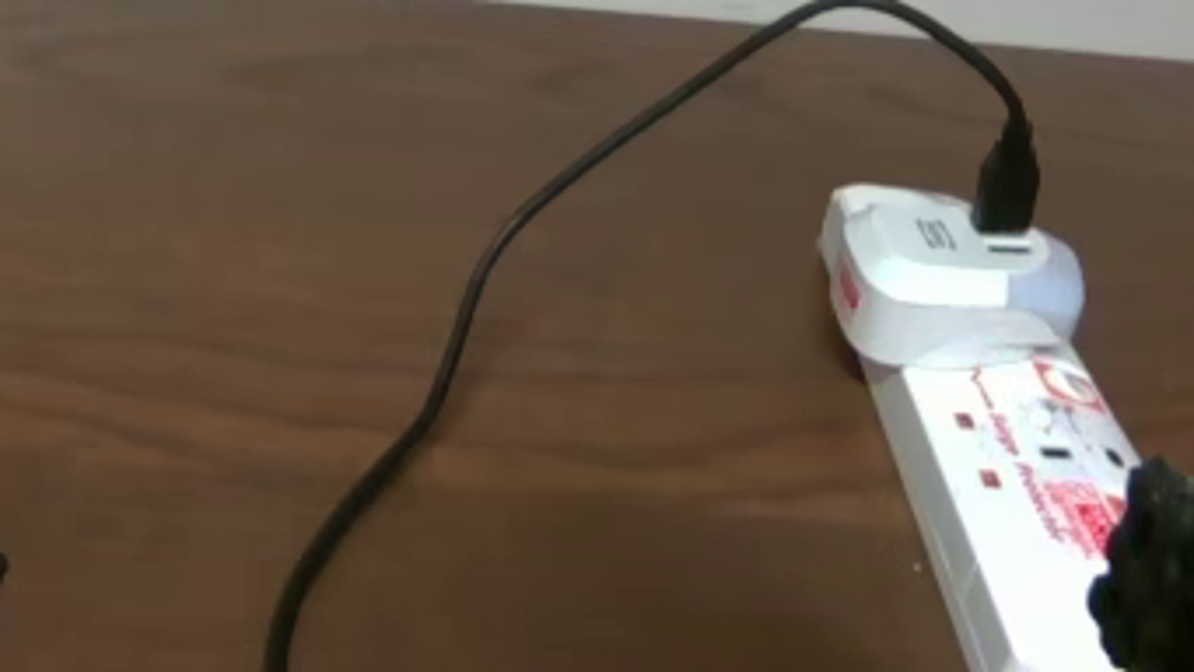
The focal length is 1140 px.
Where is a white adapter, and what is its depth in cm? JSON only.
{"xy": [957, 302], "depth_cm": 32.4}
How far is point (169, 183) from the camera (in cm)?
44.2
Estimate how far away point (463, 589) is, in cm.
29.0
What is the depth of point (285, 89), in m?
0.514
